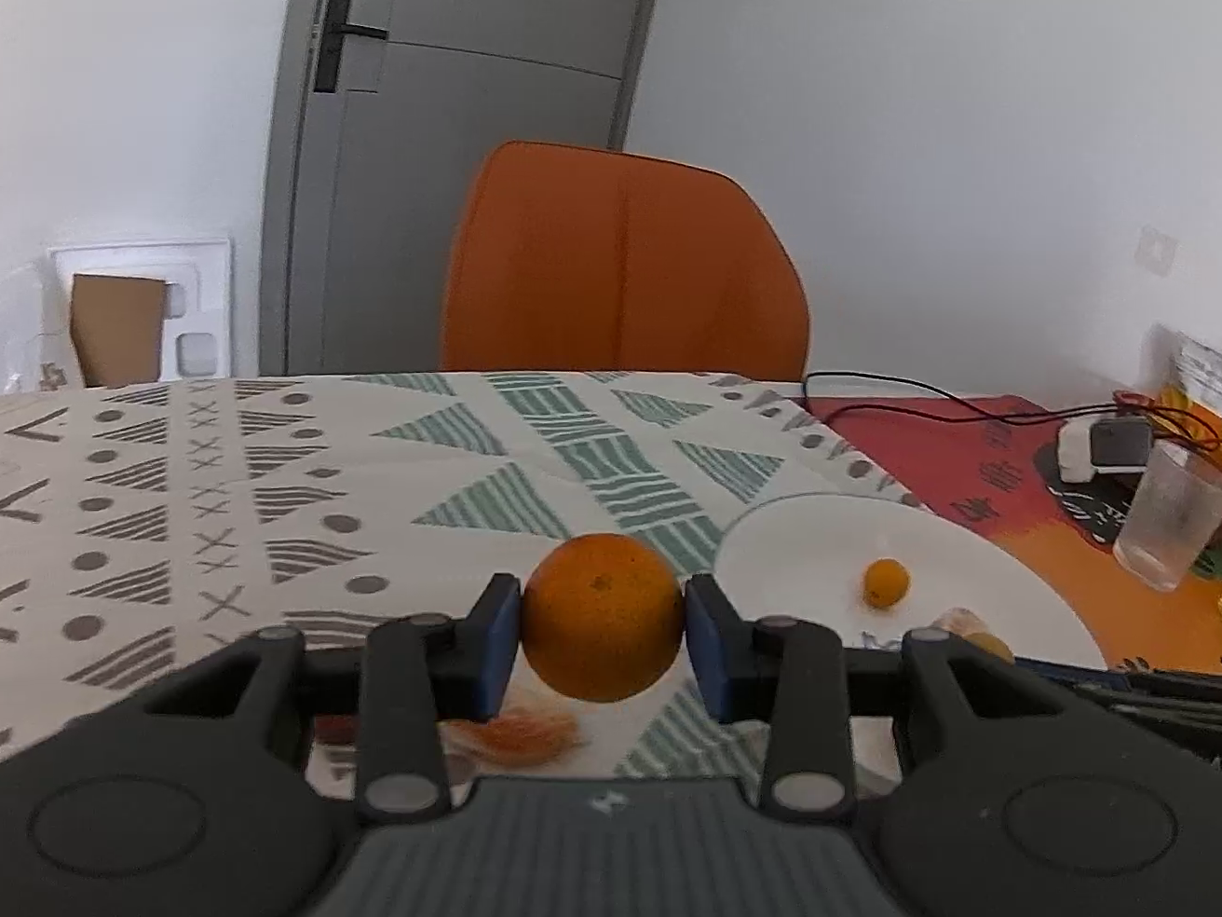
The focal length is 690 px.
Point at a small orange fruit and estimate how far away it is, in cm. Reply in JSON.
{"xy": [601, 604], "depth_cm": 12.8}
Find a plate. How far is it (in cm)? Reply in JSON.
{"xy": [797, 554], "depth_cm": 32.9}
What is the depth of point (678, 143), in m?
1.50
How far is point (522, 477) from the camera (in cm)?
38.0
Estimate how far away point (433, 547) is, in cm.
31.0
